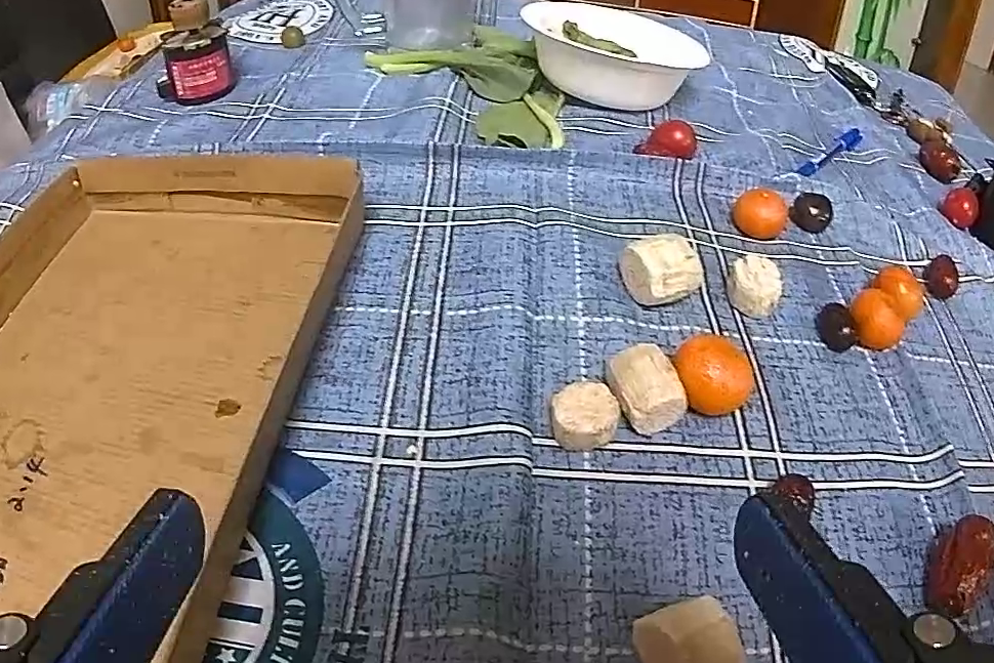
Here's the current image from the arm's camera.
**In this wrist-camera image, is the tan round chunk @ [584, 412] farther from the camera than the beige chunk @ [687, 643] or closer to it?**
farther

**which direction in depth does the white bowl @ [589, 74] travel to get to the cardboard tray @ [123, 346]: farther from the camera or closer to it?**
closer

**To place the cardboard tray @ [123, 346] at the white bowl @ [589, 74], which direction across the image would it travel, left or right?**
right

**Which side is the beige chunk @ [687, 643] on compared to the cardboard tray @ [123, 346] in the image, right or left?**
right

**Would you say the tan round chunk @ [584, 412] is narrower than 40 mm?**
yes

**To bring the cardboard tray @ [123, 346] to the tan round chunk @ [584, 412], should the robot move it toward the left or the right side of the image?**
right

